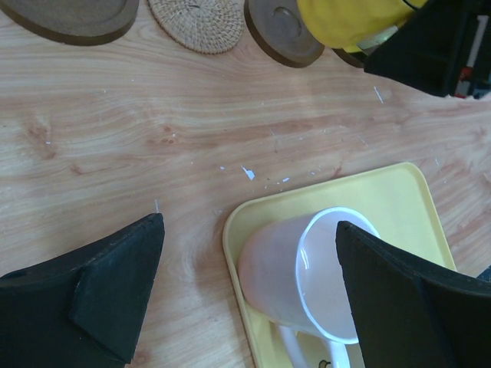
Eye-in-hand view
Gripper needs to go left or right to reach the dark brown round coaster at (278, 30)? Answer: right
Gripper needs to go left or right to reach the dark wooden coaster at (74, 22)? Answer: left
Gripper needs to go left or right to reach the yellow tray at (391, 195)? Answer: right
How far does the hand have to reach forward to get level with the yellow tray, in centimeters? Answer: 15.6
